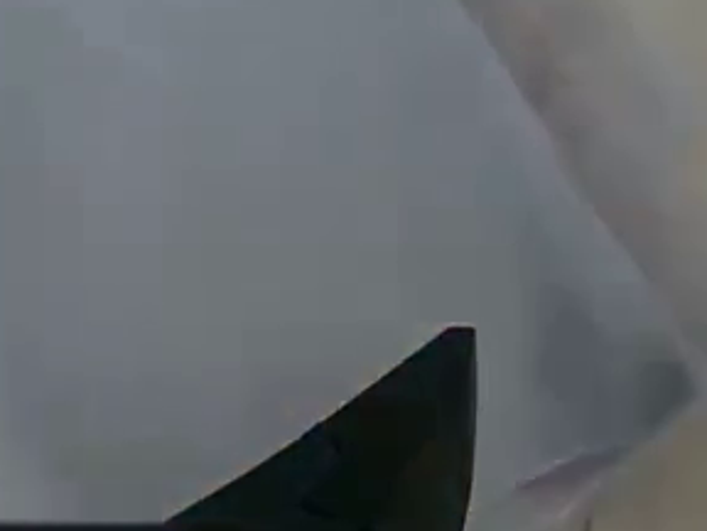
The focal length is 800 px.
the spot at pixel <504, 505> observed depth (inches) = 5.1
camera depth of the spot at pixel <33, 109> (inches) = 5.7
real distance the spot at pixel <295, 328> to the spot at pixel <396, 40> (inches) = 2.0
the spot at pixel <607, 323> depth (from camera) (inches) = 5.1
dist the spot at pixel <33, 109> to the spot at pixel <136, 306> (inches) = 1.5
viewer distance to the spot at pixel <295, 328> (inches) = 5.4
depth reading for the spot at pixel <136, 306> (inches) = 5.5
